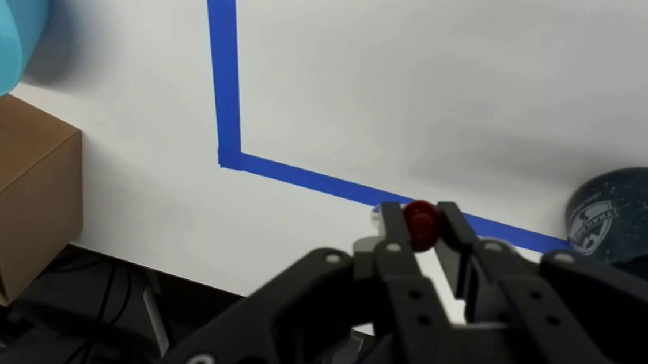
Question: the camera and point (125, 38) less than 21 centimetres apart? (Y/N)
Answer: N

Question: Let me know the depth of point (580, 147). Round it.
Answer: Its depth is about 31 centimetres.

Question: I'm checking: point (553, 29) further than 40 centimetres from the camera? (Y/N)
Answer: N

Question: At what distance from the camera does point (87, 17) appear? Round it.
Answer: I'd estimate 37 centimetres.

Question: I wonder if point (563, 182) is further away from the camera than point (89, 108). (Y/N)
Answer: N

